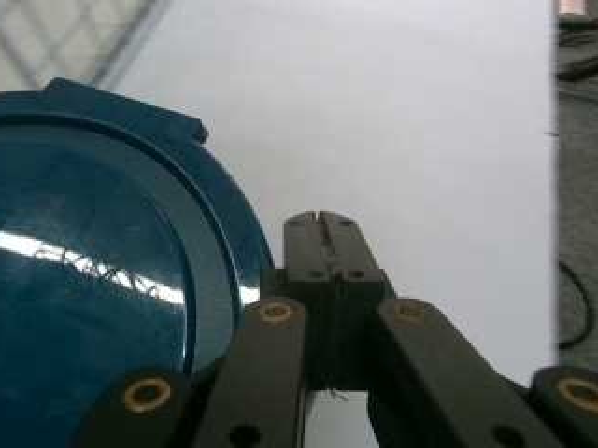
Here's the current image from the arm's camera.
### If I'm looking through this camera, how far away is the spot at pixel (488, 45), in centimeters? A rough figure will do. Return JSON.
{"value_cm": 24}

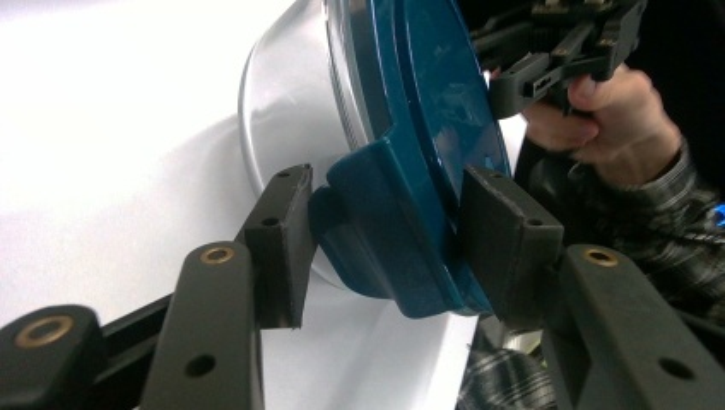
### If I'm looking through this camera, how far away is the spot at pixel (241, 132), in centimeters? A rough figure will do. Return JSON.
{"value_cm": 17}

